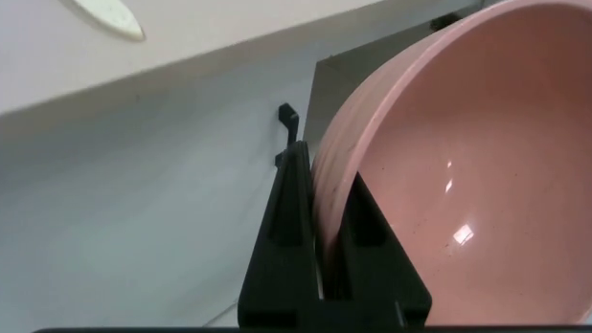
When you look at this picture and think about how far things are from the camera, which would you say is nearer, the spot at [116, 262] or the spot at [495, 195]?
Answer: spot at [495, 195]
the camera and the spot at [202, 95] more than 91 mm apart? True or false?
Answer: True
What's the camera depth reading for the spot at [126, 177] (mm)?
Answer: 231
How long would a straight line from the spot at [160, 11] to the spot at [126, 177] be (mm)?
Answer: 126
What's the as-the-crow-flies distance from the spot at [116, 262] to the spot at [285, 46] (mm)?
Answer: 256
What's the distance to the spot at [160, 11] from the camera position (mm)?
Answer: 231
